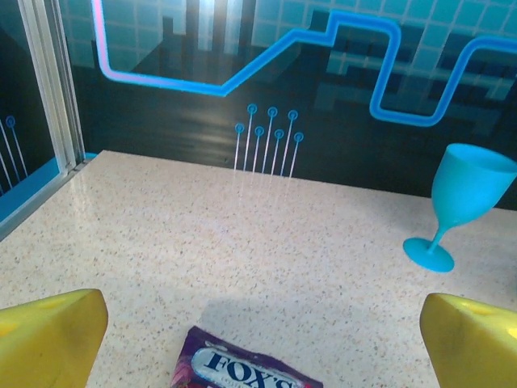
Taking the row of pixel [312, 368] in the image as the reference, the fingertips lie above it.
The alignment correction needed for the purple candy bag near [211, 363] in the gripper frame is 0.04 metres left and 0.18 metres down.
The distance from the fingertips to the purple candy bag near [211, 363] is 0.21 metres.
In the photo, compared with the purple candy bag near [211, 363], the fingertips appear higher.
